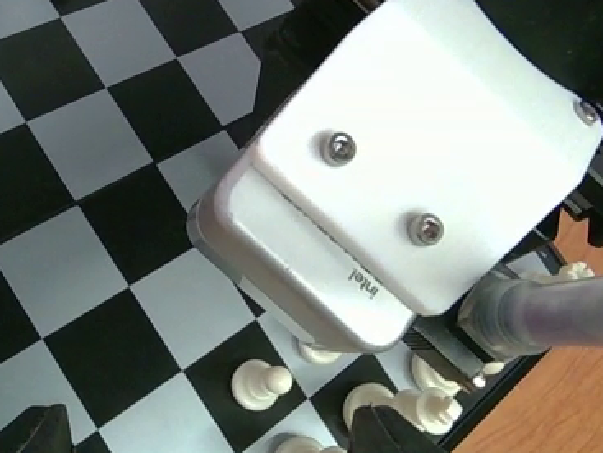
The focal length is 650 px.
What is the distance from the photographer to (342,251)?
0.361 ft

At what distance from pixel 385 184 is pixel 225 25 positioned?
16.5cm

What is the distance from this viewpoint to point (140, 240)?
0.681 ft

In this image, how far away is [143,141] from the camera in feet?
0.719

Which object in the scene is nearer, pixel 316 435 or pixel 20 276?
pixel 20 276

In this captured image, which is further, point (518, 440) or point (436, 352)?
point (518, 440)

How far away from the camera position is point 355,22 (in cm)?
16.3

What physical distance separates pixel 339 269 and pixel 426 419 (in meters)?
0.099

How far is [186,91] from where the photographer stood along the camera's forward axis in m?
0.234

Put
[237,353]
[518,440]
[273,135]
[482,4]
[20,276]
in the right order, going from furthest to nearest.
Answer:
[518,440]
[237,353]
[20,276]
[482,4]
[273,135]

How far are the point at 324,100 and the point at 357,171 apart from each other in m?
0.013

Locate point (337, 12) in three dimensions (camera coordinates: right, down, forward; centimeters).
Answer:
(0.9, -5.5, 16.6)

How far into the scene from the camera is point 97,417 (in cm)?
18.4

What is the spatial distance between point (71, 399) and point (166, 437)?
3.1 cm

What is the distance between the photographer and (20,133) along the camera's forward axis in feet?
0.655

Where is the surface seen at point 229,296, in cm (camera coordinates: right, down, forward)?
(-2.5, 2.3, 21.6)

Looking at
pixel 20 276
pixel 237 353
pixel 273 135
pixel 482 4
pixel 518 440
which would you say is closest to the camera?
pixel 273 135

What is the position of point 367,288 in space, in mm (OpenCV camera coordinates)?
(11, 10, 111)

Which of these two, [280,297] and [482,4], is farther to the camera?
[482,4]

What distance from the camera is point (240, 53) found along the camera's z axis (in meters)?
0.251

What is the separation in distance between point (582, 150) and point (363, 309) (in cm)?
5.8

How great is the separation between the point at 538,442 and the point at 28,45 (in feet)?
0.824

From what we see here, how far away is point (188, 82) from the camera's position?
0.771 ft
